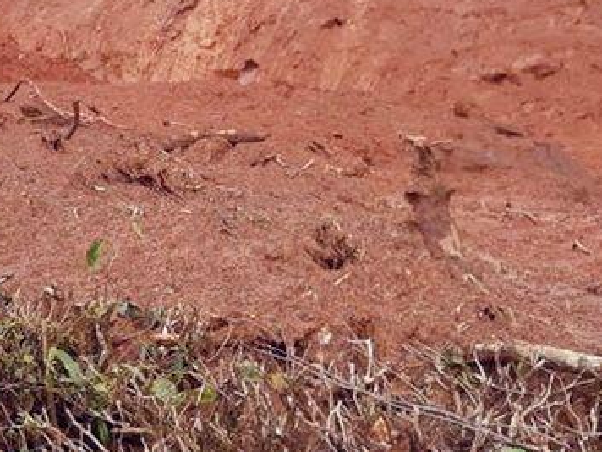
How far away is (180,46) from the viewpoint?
1156cm

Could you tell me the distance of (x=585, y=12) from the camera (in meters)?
9.98

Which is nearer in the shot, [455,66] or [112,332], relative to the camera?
[112,332]

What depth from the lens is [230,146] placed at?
26.7 feet

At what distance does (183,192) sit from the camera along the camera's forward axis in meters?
5.76

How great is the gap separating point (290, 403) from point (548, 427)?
604 mm

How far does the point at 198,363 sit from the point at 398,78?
7.31 m

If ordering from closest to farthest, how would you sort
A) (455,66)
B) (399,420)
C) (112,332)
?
(399,420)
(112,332)
(455,66)

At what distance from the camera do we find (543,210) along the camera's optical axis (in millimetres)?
7381

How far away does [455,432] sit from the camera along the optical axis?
2.54 meters

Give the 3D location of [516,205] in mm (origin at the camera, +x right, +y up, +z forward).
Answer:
(1493, 152, 7445)

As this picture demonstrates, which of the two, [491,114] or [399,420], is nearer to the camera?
[399,420]

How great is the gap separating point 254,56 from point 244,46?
0.22m

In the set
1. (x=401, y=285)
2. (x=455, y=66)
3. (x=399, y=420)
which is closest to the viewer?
(x=399, y=420)

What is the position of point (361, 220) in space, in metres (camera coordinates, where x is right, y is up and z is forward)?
(0.32, 0.03, 5.65)

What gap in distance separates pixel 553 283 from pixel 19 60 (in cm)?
886

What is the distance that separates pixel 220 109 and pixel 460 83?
2230mm

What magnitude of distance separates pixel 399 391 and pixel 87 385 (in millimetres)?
831

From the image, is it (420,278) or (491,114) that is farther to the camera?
(491,114)

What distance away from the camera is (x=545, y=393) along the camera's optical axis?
265 centimetres

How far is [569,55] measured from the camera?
9556mm

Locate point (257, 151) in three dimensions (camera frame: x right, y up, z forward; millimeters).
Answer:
(-341, 584, 8037)

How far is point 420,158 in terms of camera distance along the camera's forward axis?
815 cm
